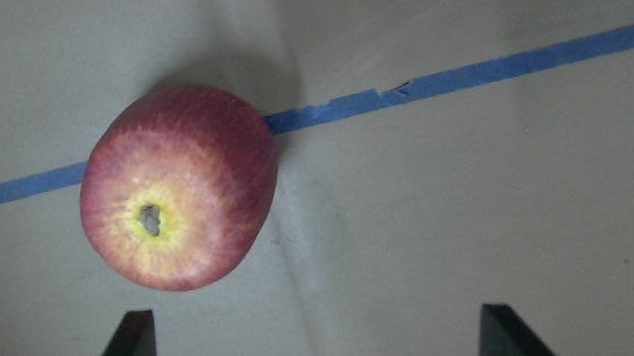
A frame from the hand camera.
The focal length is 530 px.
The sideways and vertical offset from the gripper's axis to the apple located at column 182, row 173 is 4.6 cm left and 3.8 cm up.
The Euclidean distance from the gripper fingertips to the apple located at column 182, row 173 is 7.0 cm.
